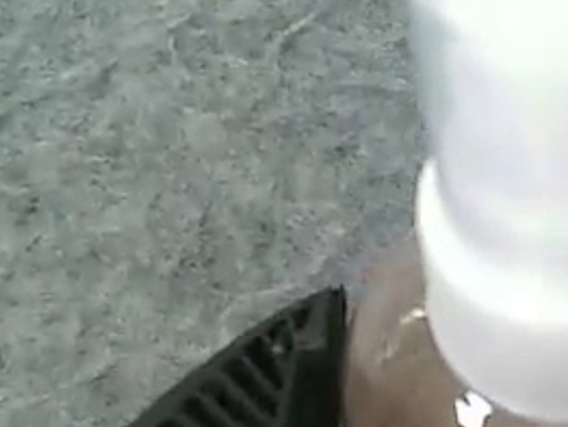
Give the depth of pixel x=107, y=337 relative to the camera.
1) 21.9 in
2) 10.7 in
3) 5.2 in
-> 2
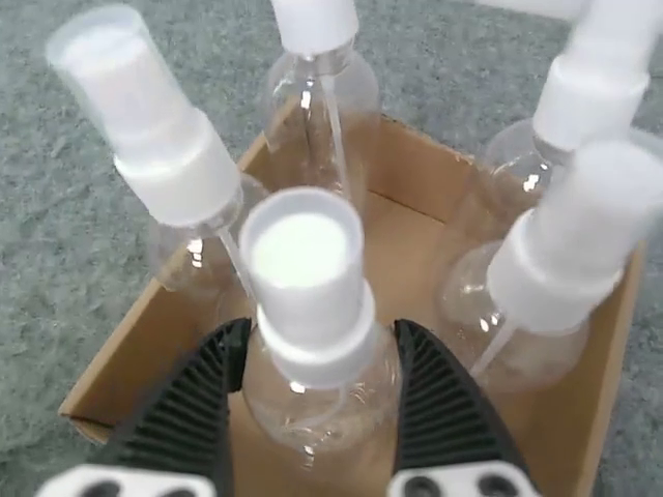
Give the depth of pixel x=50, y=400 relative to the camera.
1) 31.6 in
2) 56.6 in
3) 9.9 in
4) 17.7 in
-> 3
